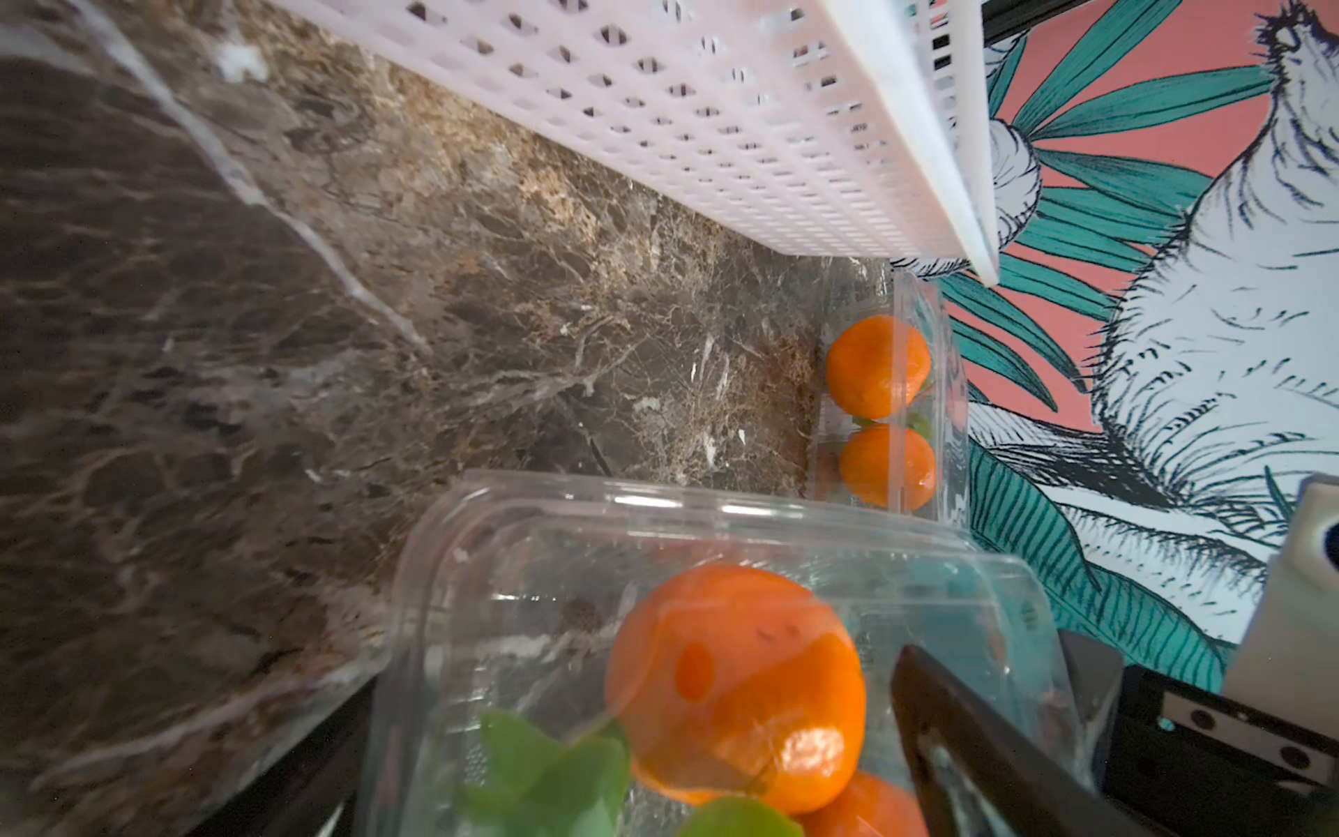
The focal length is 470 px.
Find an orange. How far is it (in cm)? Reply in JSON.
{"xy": [872, 393], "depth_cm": 29.4}
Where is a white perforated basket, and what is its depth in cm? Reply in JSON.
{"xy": [797, 114], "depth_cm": 10.4}
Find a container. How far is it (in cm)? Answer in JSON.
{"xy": [904, 472], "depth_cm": 28.0}
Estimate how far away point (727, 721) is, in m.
0.095
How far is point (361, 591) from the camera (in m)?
0.104
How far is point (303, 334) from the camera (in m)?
0.098
